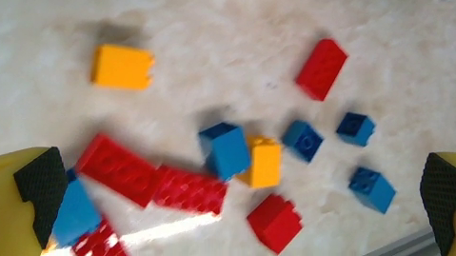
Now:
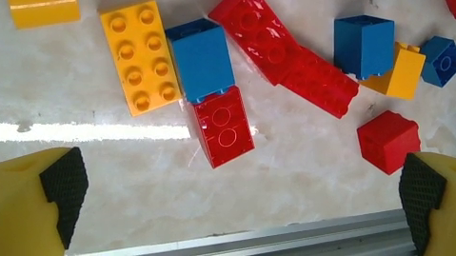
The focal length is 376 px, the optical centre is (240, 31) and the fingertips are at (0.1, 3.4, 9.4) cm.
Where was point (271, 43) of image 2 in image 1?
[133, 175]
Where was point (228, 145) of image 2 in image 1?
out of view
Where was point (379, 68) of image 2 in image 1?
[239, 167]
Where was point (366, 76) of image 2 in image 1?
[230, 176]
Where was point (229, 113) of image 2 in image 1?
[106, 246]
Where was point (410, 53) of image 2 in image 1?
[264, 147]
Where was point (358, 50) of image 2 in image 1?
[215, 159]
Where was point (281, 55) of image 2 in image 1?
[144, 182]
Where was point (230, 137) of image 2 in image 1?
out of view
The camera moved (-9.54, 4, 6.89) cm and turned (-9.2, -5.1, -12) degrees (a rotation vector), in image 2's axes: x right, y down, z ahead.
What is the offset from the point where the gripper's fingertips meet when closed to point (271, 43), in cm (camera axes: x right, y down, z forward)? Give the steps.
In image 1: (133, 175)
Lens distortion: small
Corrected for the turn = (133, 175) rotated by (9.2, 5.1, 12) degrees = (152, 87)
Disparity in x = 152 - 271 = -119 px
Pixels from centre = 152 - 240 = -88 px
Depth = (focal length · move right - pixels from centre · move ahead) / disparity = (376 · (-9.54) - (-88) · 6.89) / (-119) = (-3587.04 - (-606.32)) / (-119) = -2980.72 / (-119) = 25.0 cm
Right of the camera = (x - centre x) · depth / focal length = (271 - 240) · 25.0 / 376 = 2.1 cm
Down from the camera = (y - centre y) · depth / focal length = (43 - 31) · 25.0 / 376 = 0.8 cm
Offset = (right, down, depth) - fingertips = (2.1, 0.8, 25.0) - (0.1, 3.4, 9.4) = (2.0, -2.6, 15.6) cm
Between the fingers? no
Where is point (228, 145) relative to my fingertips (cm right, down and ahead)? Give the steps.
In image 1: out of view, so can't triangulate
Depth ≈ 24.5 cm
Right of the camera = (x - centre x) · depth / focal length = (228 - 240) · 24.5 / 376 = -0.8 cm
Down from the camera = (y - centre y) · depth / focal length = (145 - 31) · 24.5 / 376 = 7.4 cm
Offset = (right, down, depth) - fingertips = (-0.8, 7.4, 24.5) - (0.1, 3.4, 9.4) = (-0.9, 4.0, 15.1) cm
Between the fingers? no
